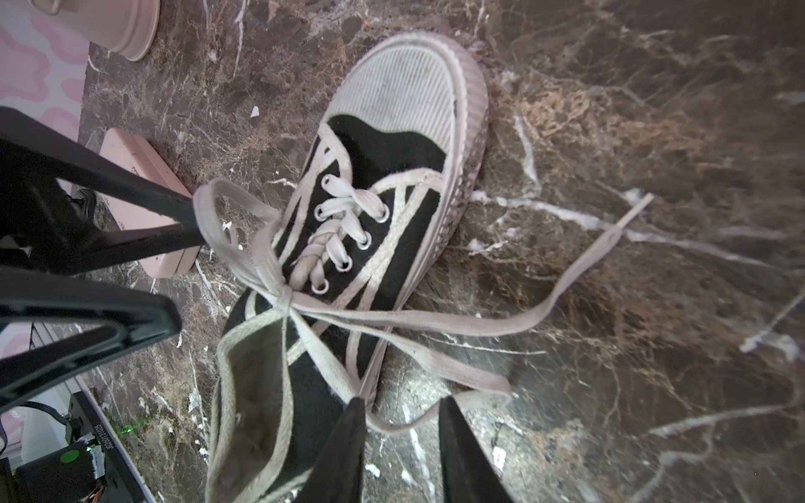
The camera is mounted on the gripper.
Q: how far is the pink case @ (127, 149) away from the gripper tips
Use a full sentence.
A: The distance from the fingertips to the pink case is 352 mm.
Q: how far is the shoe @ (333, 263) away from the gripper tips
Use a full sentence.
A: The distance from the fingertips to the shoe @ (333, 263) is 72 mm.
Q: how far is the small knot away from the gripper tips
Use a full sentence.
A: The distance from the fingertips to the small knot is 67 mm.
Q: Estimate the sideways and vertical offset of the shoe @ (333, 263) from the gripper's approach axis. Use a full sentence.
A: Move the gripper 32 mm to the left and 21 mm up.
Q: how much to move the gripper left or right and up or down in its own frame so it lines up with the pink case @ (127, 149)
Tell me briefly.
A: Move 264 mm to the left and 49 mm up.
